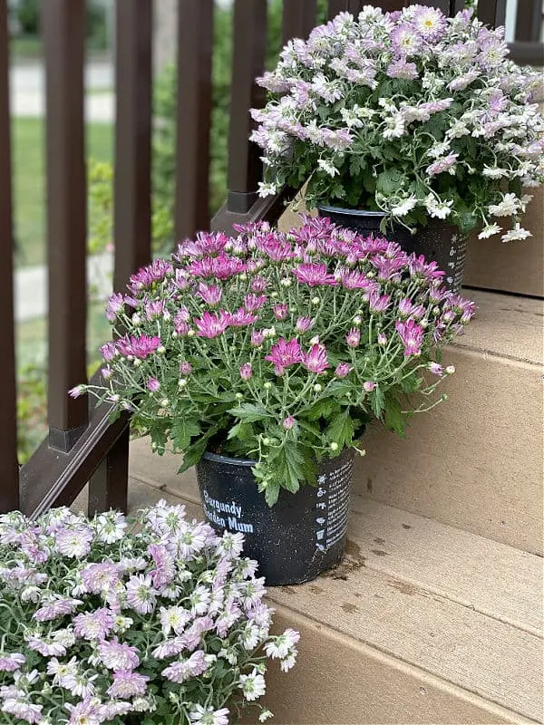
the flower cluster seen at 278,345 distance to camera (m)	1.59
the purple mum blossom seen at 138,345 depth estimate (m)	1.65
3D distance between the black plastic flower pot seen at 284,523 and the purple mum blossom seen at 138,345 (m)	0.29
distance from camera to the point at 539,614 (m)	1.72
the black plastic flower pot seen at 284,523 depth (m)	1.72
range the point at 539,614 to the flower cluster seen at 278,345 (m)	0.48
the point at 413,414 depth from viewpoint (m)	1.91
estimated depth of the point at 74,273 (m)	1.84
